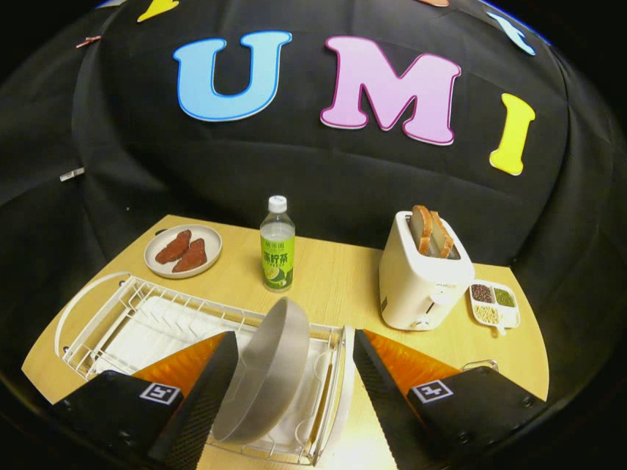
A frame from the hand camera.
distance from camera to the white dish rack at (x=118, y=317), in mm?
=> 318 mm
What depth would a depth sensor at the camera report for the surface at (x=432, y=334), in mm?
=> 372 mm
For my depth test, please say which of the surface at (x=165, y=263) and the surface at (x=201, y=148) is the farther object.
=> the surface at (x=201, y=148)
How far away does the surface at (x=187, y=399) sit from the point where this was shot, in mm?
=> 62 mm
Judging by depth only, is the surface at (x=98, y=225) nearer to the viewer than the surface at (x=223, y=152)?
=> no
So how far away from us is the surface at (x=154, y=329) in this picture, in mm?
=> 321 mm
